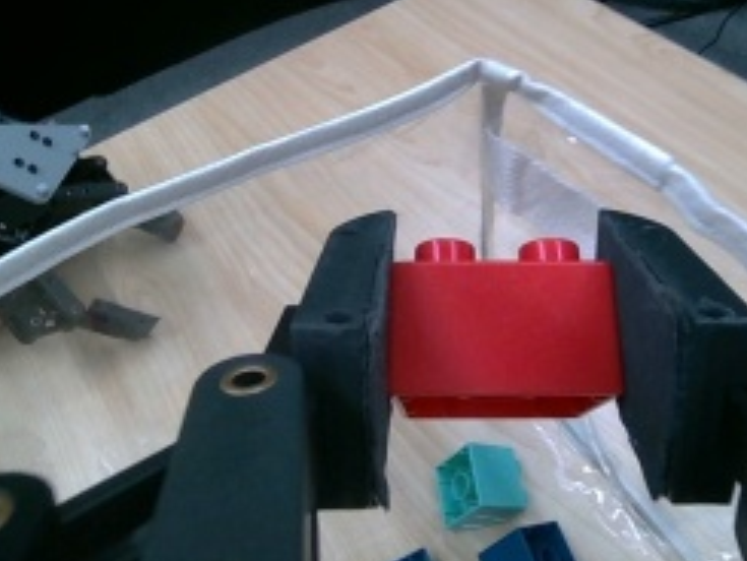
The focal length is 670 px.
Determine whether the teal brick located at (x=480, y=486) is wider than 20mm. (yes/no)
Yes.
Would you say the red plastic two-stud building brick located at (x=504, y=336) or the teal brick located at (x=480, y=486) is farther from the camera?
The teal brick.
